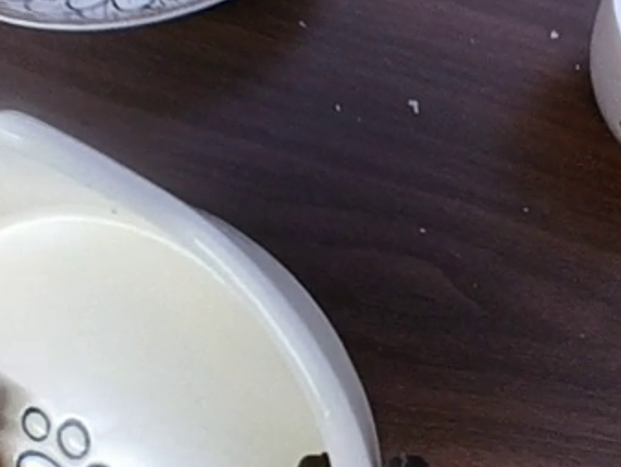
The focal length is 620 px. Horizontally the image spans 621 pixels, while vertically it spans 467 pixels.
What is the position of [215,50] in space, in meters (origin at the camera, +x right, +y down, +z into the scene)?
(-0.041, -0.077, 0.254)

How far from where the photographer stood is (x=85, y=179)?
0.10m

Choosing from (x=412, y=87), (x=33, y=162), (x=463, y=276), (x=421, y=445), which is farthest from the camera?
(x=412, y=87)

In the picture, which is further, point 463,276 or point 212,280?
point 463,276

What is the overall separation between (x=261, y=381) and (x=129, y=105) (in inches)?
6.40

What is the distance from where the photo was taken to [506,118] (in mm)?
258

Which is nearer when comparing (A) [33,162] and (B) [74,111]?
(A) [33,162]

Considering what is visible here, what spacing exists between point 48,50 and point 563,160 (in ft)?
0.75

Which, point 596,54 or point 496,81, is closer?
point 596,54

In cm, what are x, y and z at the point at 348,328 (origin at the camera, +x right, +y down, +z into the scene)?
(1.3, 3.4, 22.5)

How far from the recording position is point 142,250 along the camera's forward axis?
11.8cm

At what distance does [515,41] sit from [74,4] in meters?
0.20

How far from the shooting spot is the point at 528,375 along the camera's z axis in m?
0.23

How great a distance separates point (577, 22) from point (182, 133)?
199mm

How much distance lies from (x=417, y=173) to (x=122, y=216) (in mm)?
153

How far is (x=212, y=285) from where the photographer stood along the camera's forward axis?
115 millimetres

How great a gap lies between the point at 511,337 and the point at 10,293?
178 millimetres

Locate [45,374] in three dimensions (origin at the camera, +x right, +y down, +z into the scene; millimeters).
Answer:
(-56, 31, 123)

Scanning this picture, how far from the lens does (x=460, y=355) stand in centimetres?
22.5

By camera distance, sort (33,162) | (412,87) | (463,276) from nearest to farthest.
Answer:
(33,162), (463,276), (412,87)

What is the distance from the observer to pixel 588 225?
246 millimetres

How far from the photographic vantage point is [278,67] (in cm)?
25.4

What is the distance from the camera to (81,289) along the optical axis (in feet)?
0.40
